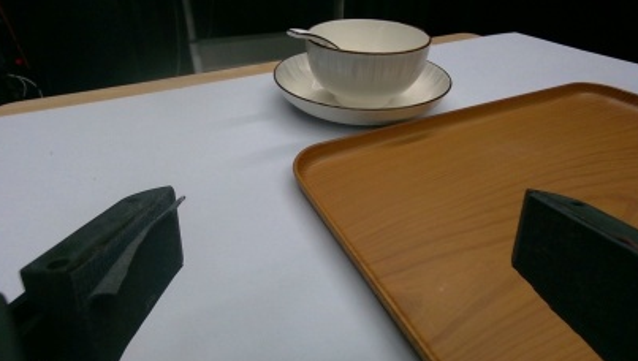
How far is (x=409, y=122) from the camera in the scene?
0.29 m

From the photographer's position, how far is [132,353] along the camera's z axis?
146mm

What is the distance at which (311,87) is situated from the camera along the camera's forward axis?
0.35 m

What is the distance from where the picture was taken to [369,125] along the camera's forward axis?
307mm

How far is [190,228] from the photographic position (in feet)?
0.66

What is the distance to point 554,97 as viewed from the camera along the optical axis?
0.35m

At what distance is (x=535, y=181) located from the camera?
243 millimetres
